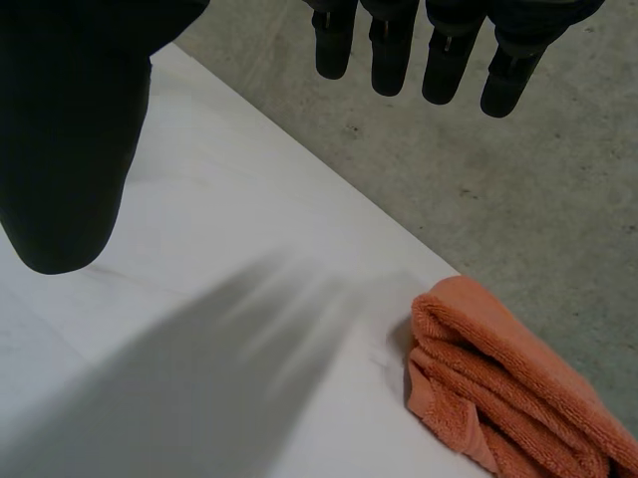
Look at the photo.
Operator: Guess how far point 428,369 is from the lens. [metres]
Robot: Approximately 0.288 meters.
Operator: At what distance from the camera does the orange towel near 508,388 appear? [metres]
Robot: Approximately 0.262 meters.
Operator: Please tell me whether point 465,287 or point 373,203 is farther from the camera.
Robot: Point 373,203.
